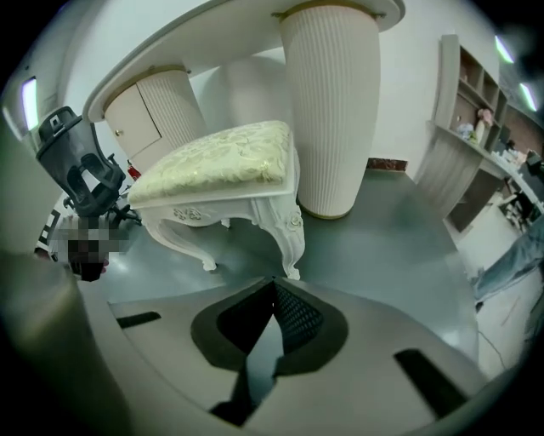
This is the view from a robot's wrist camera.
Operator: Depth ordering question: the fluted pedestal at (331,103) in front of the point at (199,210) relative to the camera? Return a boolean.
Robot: False
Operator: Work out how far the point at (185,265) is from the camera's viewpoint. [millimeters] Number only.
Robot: 549
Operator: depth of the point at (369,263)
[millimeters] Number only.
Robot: 434
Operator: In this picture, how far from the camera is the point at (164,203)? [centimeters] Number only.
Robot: 19
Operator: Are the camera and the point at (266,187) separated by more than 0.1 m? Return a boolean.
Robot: True
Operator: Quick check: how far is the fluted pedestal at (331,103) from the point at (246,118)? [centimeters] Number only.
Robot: 60
